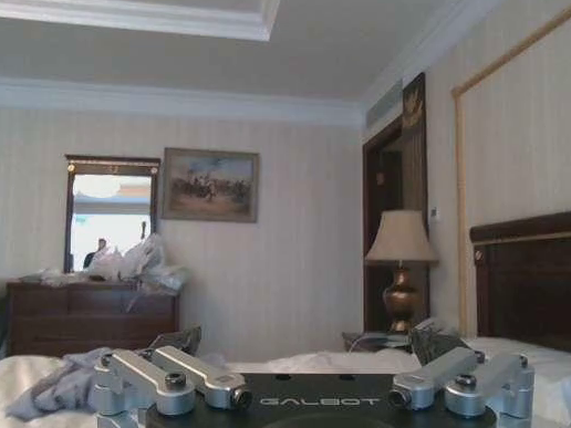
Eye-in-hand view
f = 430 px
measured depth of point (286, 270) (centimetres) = 373
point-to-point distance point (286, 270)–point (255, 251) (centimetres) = 31
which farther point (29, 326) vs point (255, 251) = point (255, 251)
